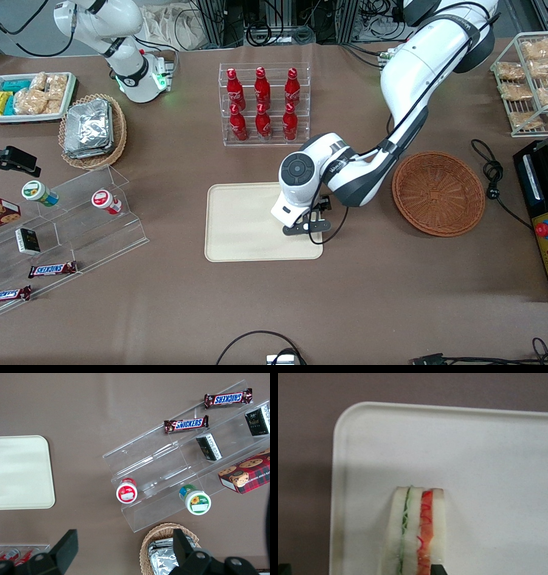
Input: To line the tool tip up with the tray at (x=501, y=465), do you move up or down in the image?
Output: Go up to aim at the tray at (x=501, y=465).
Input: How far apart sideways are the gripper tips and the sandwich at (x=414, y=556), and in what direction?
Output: Around 0.041 metres right.
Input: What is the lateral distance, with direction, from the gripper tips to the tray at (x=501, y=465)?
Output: It comes to 0.133 metres right.
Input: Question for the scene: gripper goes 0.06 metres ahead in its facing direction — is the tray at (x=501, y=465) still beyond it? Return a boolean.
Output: true
